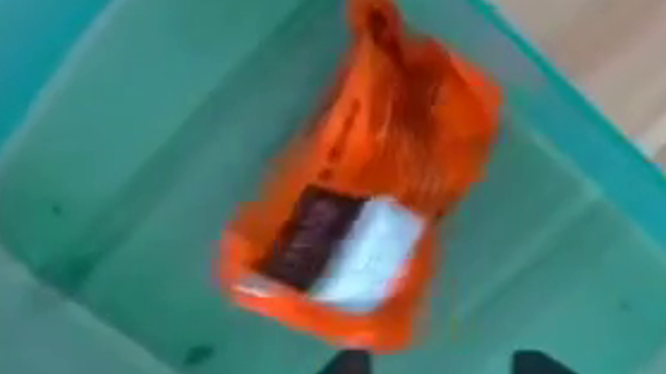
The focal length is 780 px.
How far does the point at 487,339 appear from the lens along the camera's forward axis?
20.7 centimetres

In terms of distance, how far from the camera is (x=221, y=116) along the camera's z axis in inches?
7.50

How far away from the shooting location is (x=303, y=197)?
158 millimetres

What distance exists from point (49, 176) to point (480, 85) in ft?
0.35

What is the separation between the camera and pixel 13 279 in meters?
0.19

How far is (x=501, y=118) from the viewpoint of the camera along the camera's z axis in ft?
0.63

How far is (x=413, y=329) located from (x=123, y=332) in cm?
7.6

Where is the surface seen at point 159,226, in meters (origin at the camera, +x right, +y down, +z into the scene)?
(-0.043, 0.010, 0.197)

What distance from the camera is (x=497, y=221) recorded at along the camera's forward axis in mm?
199

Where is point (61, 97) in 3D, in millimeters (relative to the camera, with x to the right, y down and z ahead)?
(-64, -21, 188)

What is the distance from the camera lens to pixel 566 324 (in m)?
0.21

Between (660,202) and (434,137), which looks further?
(660,202)

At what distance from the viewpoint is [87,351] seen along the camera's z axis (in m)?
0.20

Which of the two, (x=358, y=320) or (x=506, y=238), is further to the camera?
(x=506, y=238)

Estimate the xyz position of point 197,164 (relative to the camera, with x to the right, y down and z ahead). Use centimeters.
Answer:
(-3.3, -0.5, 19.3)

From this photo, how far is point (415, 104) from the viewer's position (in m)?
0.16

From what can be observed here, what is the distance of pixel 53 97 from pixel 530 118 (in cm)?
11.4

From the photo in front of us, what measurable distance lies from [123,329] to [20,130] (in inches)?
2.18

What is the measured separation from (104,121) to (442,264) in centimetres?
9.1

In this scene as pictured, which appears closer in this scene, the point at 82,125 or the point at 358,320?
the point at 358,320

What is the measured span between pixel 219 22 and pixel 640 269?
4.94 inches
